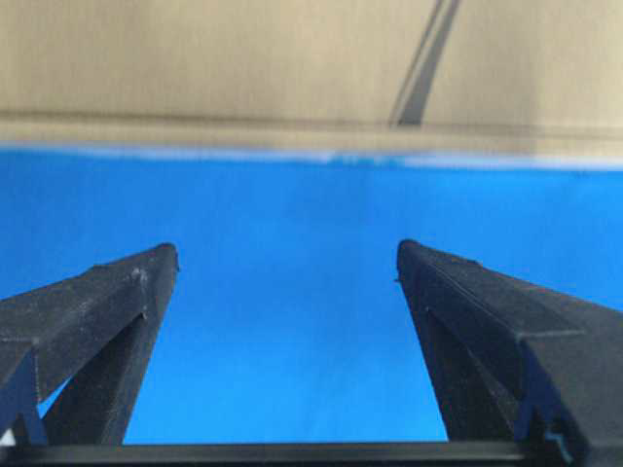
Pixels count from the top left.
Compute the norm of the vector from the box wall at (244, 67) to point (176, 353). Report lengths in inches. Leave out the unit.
4.6
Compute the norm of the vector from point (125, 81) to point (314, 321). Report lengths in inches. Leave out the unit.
4.4
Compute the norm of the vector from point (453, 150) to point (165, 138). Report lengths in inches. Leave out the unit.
2.6
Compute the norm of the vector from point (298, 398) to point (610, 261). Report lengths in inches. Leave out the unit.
4.7
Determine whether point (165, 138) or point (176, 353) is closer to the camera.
point (165, 138)
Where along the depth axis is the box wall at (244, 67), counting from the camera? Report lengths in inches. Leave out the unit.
5.6
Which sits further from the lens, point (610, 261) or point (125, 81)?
point (610, 261)
